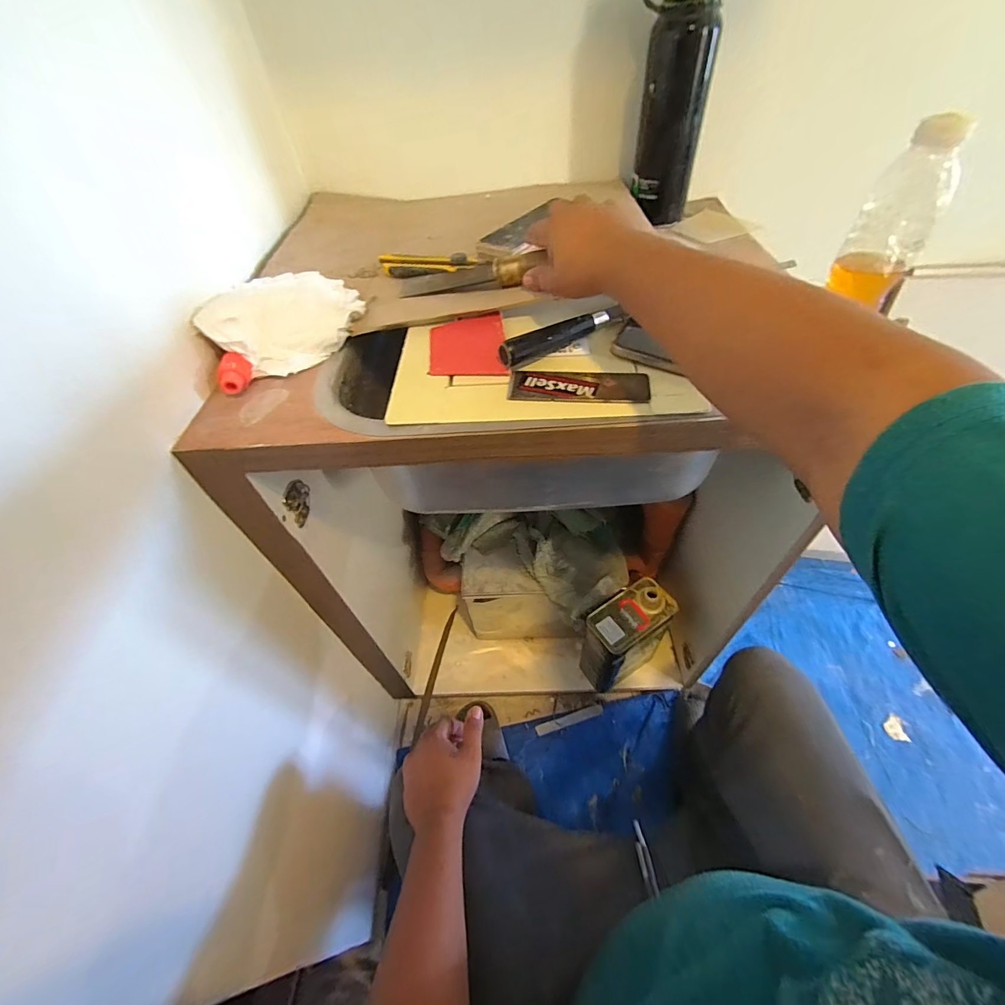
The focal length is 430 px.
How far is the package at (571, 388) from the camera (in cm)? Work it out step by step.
Opposite edges: (509, 385), (650, 388)
True span ~ 13.6 cm
Span in the image = sqrt((650 - 509)**2 + (388 - 385)**2) = 141 px
Distance from the camera = focal length * true span / span in the image = 430 * 13.6 / 141 = 41.5 cm
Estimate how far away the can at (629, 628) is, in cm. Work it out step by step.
Opposite edges: (580, 670), (670, 596)
True span ~ 24.4 cm
Span in the image = sqrt((670 - 580)**2 + (670 - 596)**2) = 117 px
Distance from the camera = focal length * true span / span in the image = 430 * 24.4 / 117 = 89.7 cm
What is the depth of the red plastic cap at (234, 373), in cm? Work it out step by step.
Opposite edges: (234, 352), (234, 395)
True span ~ 4.6 cm
Span in the image = 395 - 352 = 43 px
Distance from the camera = focal length * true span / span in the image = 430 * 4.6 / 43 = 46.0 cm
